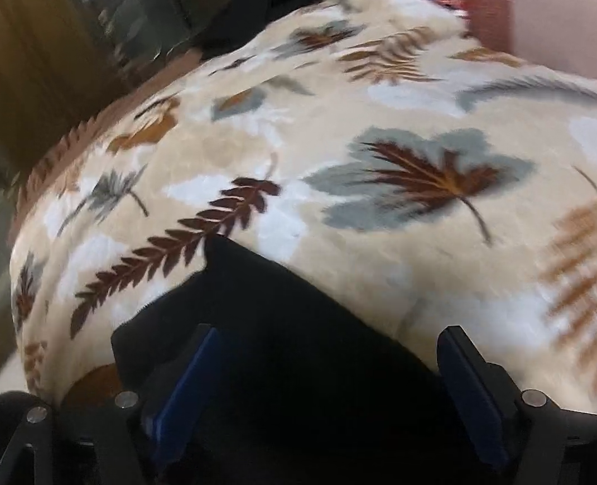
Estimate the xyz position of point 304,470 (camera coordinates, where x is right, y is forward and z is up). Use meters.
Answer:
(0.000, 0.129, -0.102)

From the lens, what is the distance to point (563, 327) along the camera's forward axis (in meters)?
0.142

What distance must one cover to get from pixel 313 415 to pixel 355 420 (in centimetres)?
1.9

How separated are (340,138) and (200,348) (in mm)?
242

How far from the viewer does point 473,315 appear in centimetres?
16.7

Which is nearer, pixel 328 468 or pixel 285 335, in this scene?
pixel 328 468

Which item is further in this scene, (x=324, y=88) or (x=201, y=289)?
(x=324, y=88)

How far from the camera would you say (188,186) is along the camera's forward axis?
299mm

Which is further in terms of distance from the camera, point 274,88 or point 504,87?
point 274,88

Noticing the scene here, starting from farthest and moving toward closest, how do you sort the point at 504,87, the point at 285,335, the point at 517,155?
the point at 504,87 > the point at 517,155 > the point at 285,335

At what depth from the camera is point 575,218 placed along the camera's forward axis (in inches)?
6.91

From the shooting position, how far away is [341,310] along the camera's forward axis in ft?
0.549

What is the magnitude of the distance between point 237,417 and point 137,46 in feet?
3.596

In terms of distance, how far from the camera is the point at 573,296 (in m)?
0.149

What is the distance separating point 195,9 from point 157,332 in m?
1.095

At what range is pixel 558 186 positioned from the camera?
19.5cm

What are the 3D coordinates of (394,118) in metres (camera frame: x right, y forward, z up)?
(0.087, 0.291, 0.114)

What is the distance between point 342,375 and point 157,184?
0.787 ft

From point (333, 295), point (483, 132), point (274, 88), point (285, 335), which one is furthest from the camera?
point (274, 88)

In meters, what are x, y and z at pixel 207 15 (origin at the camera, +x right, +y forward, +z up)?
(-0.316, 0.924, 0.738)

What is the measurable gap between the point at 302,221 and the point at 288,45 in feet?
1.266

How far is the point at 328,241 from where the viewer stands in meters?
0.225

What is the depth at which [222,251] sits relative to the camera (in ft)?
0.711
